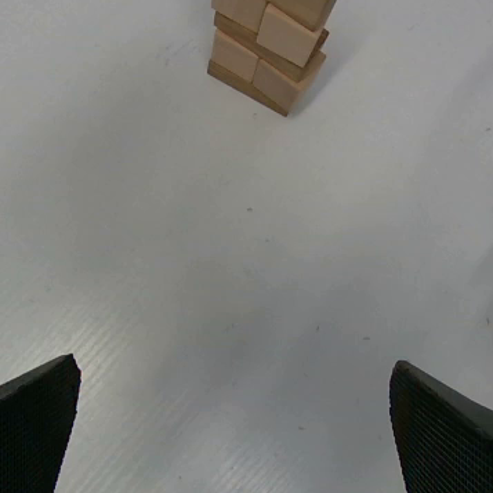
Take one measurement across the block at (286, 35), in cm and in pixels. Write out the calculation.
Physical span ≈ 3.0 cm
Opposite edges: (262, 24), (314, 49)
Apparent span = sqrt((314 - 262)^2 + (49 - 24)^2) = 58 px
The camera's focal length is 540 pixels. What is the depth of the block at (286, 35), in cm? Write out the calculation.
Depth = focal length * physical span / apparent span = 540 * 3.0 / 58 = 27.9 cm
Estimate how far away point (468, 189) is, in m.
0.38
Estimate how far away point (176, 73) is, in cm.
35.0
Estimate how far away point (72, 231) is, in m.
0.33
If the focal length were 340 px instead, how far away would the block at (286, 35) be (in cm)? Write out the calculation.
Depth = focal length * physical span / apparent span = 340 * 3.0 / 58 = 17.6 cm
